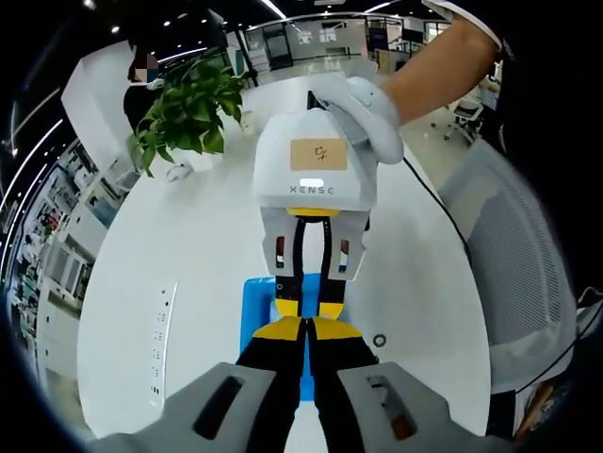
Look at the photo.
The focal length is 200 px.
Which of the two, the spot at pixel (269, 128) or the spot at pixel (387, 176), is further from the camera? Answer in a sentence.
Answer:
I think the spot at pixel (387, 176).
Let me know the depth of the spot at pixel (319, 260). Tell me briefly.
Answer:
Approximately 33.2cm.
Depth of the spot at pixel (455, 177) from the viewer? Tell me briefly.
Answer:
31.8cm.
Does the gap between the lens and the spot at pixel (371, 114) exceed 20cm? (yes/no)
Answer:
No.
Tell me the distance between the spot at pixel (455, 177) and the spot at pixel (154, 274). Tell me briefly.
Answer:
Approximately 70.9cm.
Straight-line distance, the spot at pixel (387, 176) to the spot at pixel (269, 128)? Answer in a sentence.
Answer:
I get 39.1cm.
